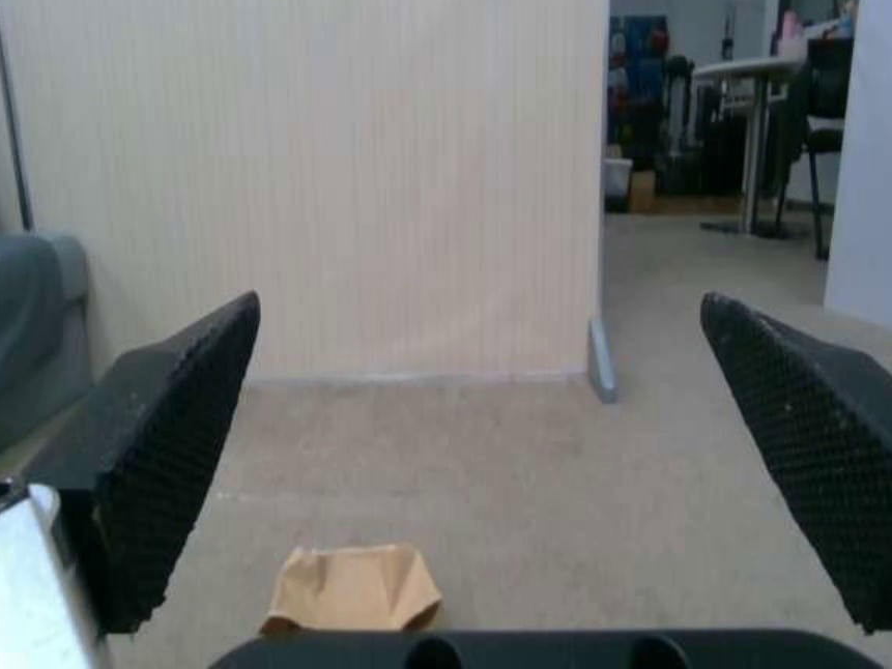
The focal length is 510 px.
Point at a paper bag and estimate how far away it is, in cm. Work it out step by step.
Location: (351, 587)
Opposite edges: (274, 591), (434, 585)
Span in the image = sqrt((434 - 274)**2 + (591 - 585)**2) = 160 px
Physical span ~ 17.2 cm
Distance = focal length * physical span / span in the image = 510 * 17.2 / 160 = 54.8 cm
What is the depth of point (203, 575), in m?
0.659
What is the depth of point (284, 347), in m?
1.233
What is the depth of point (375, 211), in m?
1.165
